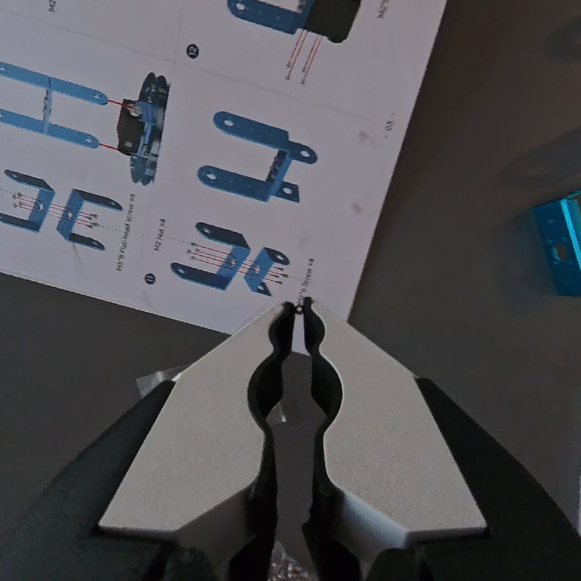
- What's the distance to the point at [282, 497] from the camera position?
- Depth: 19.0 centimeters.
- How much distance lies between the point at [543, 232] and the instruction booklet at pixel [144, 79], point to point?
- ~18.5 centimeters
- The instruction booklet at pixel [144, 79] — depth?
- Roughly 18.3 centimeters.
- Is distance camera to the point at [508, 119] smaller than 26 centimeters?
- yep
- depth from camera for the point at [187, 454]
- 7.4 centimeters.
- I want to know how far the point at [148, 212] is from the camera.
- I'd say 19.0 centimeters.
